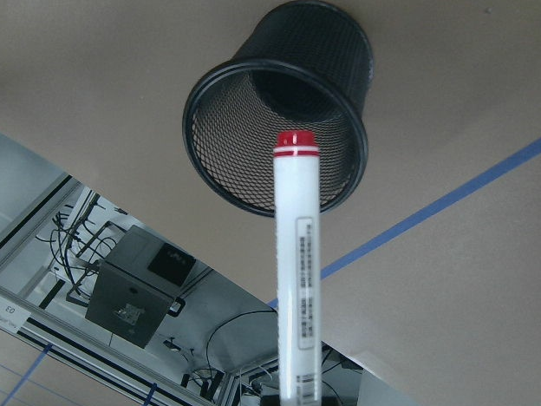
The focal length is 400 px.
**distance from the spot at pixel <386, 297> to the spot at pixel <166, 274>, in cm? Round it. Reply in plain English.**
Around 129 cm.

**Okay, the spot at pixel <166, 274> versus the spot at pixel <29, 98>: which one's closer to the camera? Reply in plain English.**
The spot at pixel <29, 98> is closer.

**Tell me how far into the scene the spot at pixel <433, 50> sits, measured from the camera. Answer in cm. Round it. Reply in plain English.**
It's about 24 cm away.

